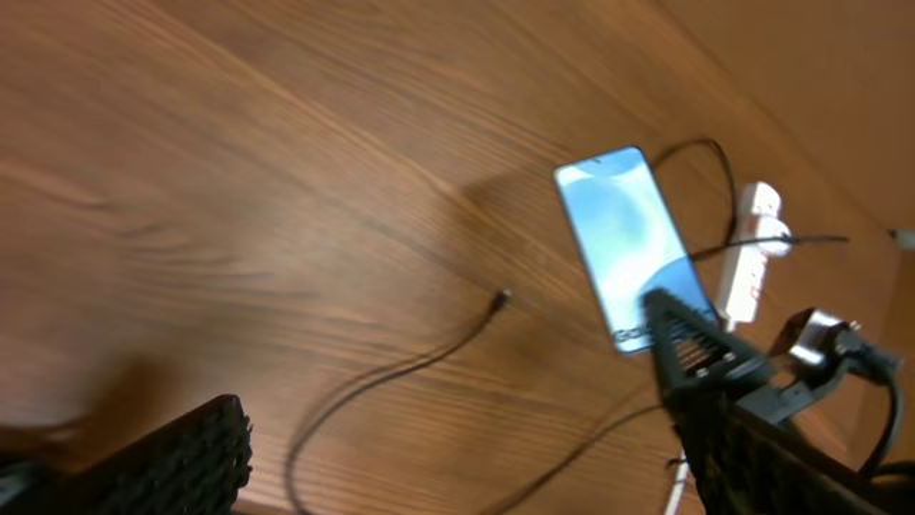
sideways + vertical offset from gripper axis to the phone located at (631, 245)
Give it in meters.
right: 0.132m and down: 0.075m
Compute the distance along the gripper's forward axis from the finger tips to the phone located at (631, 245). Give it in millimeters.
253mm
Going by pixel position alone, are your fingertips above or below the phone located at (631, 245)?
below
